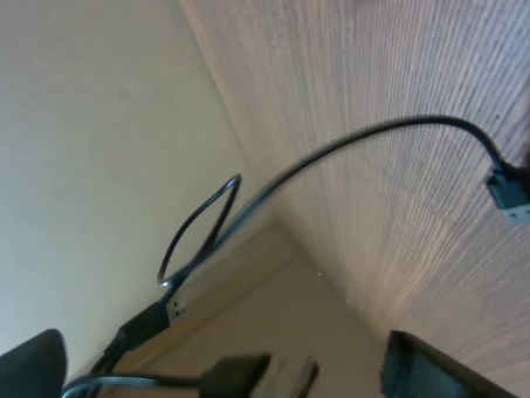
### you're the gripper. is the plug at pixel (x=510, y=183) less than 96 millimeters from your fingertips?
No

